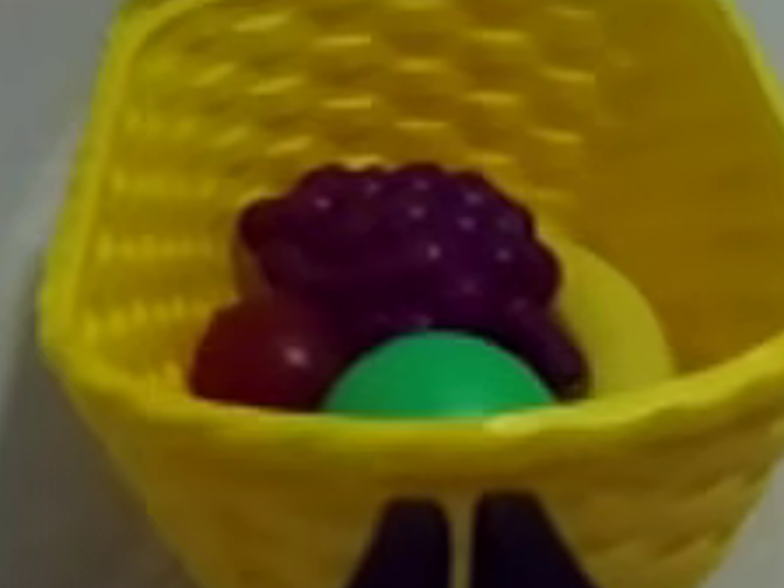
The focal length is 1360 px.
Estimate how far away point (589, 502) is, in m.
0.287
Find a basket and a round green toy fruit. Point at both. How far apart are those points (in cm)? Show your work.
Basket: at (537, 57), depth ≈ 45.6 cm
Round green toy fruit: at (432, 372), depth ≈ 33.2 cm
Difference across the image ≈ 10.0 cm
Depth difference = 45.6 - 33.2 = 12.4 cm
Straight-line distance = sqrt(difference across the image^2 + depth difference^2) = sqrt(10.0^2 + 12.4^2) = 15.9 cm
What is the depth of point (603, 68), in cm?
44.5
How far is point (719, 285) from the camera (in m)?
0.383
